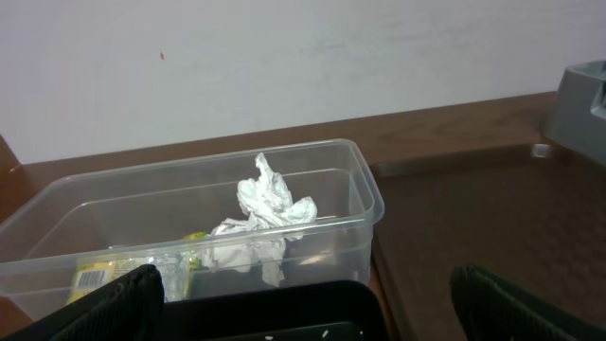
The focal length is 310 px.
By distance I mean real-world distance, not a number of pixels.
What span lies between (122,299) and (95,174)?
310 millimetres

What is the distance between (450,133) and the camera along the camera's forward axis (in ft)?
1.711

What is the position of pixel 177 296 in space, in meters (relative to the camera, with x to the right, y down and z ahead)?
(-0.103, 0.101, 0.247)

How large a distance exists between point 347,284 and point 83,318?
199mm

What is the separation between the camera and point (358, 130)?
1.881 ft

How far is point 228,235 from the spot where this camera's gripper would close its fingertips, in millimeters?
135

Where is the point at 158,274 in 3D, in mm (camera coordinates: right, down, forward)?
(-46, 32, 95)

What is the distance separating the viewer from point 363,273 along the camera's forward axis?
0.259m

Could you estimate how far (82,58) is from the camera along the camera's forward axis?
1.755 feet

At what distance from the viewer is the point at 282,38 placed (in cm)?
54.0

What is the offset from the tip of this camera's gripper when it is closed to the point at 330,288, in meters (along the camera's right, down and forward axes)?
(0.021, 0.057, 0.144)

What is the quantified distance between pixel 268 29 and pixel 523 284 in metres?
0.504

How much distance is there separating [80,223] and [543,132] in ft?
2.119

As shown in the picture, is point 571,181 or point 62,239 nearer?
point 62,239

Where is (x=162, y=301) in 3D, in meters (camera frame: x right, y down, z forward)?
(-0.045, 0.041, 0.097)

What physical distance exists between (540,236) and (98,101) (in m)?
0.707

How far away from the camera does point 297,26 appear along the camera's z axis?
20.96 inches

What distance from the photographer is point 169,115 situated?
0.596 metres

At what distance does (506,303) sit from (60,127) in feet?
2.461

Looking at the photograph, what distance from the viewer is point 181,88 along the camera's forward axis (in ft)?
1.878

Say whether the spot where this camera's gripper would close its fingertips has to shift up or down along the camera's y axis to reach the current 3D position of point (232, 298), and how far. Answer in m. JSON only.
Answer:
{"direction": "down", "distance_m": 0.066}

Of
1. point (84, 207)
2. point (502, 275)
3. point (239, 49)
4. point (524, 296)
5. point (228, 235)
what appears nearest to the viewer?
point (524, 296)

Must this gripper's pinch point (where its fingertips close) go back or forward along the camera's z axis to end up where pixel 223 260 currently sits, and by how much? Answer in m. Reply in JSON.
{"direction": "forward", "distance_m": 0.134}

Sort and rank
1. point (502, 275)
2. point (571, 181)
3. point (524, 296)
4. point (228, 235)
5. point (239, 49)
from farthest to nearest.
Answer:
1. point (239, 49)
2. point (571, 181)
3. point (502, 275)
4. point (228, 235)
5. point (524, 296)

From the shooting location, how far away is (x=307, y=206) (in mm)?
299

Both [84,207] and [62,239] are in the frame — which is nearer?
[62,239]

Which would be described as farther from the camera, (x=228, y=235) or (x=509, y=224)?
(x=509, y=224)
